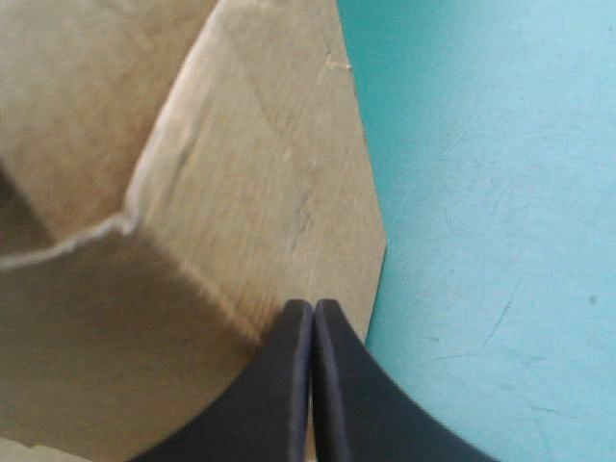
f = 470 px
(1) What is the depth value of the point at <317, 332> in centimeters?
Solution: 10.0
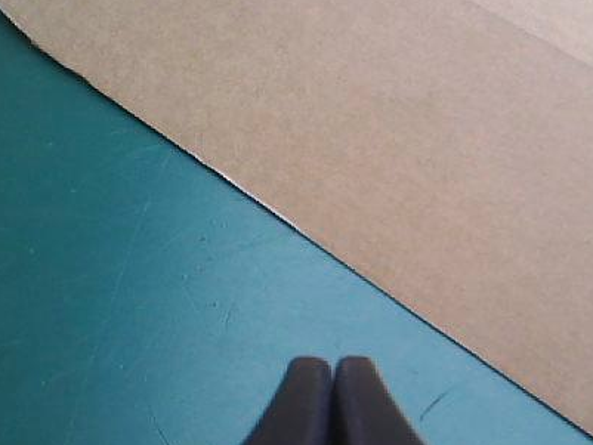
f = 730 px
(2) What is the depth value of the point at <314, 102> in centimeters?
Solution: 27.4
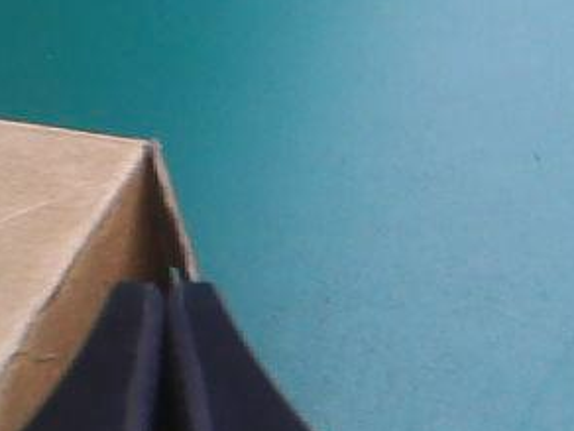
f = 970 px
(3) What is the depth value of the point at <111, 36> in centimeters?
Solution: 51.6
